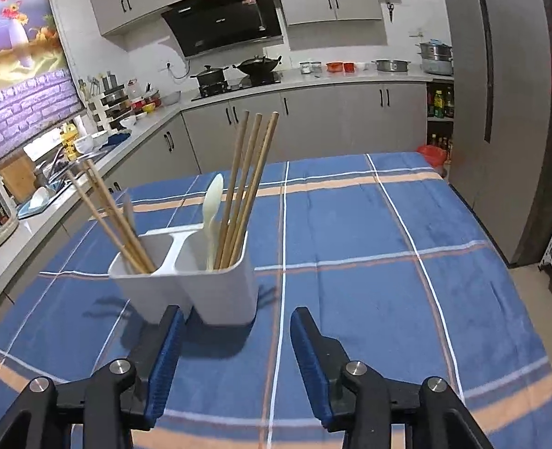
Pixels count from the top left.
* **depth of the blue plaid tablecloth at pixel (379, 267):** 341 millimeters
* **depth of the spot at (394, 61):** 1984 millimeters
* **depth of the spot at (367, 237):** 390 millimeters
